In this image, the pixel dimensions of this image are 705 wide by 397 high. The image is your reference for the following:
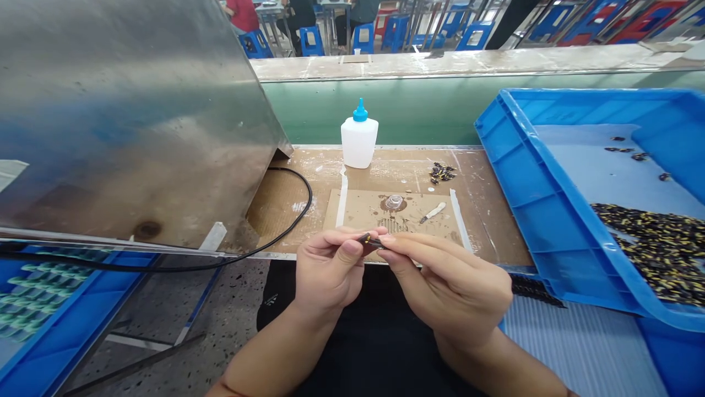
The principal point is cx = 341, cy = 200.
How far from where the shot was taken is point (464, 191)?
0.417 metres

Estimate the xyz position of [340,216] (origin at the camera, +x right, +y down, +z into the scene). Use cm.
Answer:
(-0.2, 4.9, 38.7)

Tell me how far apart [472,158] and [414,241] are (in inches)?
19.23

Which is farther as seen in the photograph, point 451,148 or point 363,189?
point 451,148

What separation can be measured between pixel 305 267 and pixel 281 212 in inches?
9.61

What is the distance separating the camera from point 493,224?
36.8 centimetres

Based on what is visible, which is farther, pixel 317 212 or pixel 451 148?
pixel 451 148

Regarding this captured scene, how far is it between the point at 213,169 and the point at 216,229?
11.6 centimetres

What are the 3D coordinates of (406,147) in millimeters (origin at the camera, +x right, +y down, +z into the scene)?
(196, -207, 517)

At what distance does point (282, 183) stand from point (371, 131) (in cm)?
27.2

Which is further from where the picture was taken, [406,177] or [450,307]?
[406,177]

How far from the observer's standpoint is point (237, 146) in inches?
11.28

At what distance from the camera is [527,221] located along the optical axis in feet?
1.124

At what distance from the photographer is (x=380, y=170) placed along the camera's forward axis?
0.460 m

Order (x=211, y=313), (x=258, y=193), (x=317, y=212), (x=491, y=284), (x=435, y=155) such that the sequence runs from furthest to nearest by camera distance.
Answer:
1. (x=211, y=313)
2. (x=435, y=155)
3. (x=258, y=193)
4. (x=317, y=212)
5. (x=491, y=284)

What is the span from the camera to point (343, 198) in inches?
16.24

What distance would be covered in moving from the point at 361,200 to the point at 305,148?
0.952ft

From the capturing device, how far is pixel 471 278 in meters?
0.121

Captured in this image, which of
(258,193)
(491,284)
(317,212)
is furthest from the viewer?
(258,193)

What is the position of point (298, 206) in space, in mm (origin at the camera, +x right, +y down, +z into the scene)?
(-101, 21, 412)

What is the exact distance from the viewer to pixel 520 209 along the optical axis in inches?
14.14

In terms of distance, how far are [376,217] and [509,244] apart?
0.267 m

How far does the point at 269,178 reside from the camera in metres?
0.465
